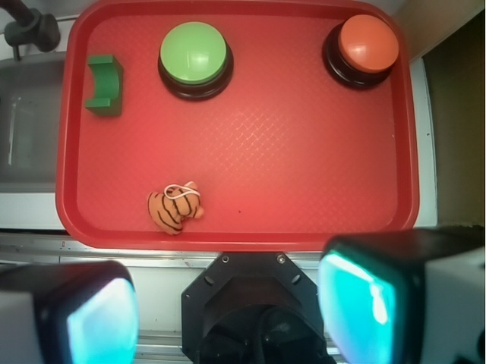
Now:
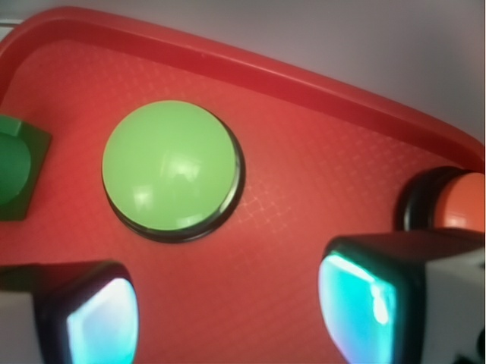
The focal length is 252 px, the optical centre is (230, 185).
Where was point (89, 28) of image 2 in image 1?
[126, 0]
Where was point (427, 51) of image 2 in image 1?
out of view
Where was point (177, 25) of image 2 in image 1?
out of view
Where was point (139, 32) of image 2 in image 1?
out of view
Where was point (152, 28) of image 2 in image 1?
out of view
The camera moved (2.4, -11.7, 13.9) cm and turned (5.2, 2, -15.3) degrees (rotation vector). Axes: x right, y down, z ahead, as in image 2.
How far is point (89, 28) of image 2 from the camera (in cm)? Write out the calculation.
Same point in image 1: (126, 0)
Lens distortion: too large to triangulate
Depth ~ 16.9 cm
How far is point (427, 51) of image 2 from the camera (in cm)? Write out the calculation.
Same point in image 1: out of view, so can't triangulate
Depth ~ 19.5 cm
